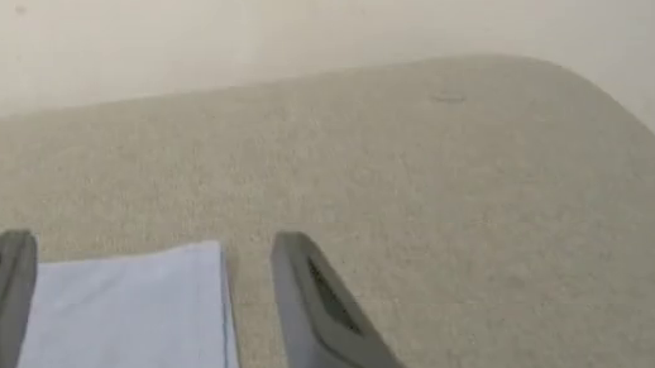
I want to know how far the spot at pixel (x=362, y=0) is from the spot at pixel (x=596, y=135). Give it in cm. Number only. 26.5
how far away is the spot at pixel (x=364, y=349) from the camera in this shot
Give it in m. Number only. 0.088
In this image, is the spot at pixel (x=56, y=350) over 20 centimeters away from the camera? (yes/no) yes
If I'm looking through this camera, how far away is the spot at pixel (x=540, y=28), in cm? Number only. 67.4
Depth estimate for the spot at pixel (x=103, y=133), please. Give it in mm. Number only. 421
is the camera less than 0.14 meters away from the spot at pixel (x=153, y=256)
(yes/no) no
